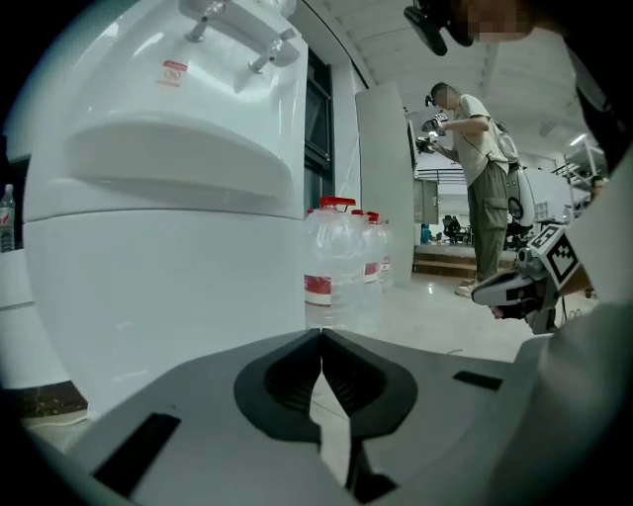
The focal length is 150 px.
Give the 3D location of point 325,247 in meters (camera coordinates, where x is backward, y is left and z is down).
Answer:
(-0.441, -0.024, -0.018)

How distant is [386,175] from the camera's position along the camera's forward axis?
3.395 ft

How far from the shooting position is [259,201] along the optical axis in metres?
0.15

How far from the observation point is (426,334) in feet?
1.53

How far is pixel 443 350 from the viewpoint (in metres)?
0.36

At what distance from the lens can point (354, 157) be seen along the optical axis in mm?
1144

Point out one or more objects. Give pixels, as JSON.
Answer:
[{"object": "person", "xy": [479, 149]}, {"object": "water dispenser", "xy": [167, 226]}]

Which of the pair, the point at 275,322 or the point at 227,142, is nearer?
the point at 227,142

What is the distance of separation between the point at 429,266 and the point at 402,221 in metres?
0.83

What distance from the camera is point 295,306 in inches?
8.31

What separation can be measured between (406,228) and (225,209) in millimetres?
1166

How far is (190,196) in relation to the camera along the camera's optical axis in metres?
0.09

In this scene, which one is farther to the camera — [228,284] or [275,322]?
[275,322]

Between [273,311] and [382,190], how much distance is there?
1.20 metres

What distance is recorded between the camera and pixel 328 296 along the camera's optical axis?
1.490 feet

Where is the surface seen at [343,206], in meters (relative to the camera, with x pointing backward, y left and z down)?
(-0.486, -0.087, -0.161)

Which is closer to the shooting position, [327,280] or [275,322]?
[275,322]

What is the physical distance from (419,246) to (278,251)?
83.52 inches
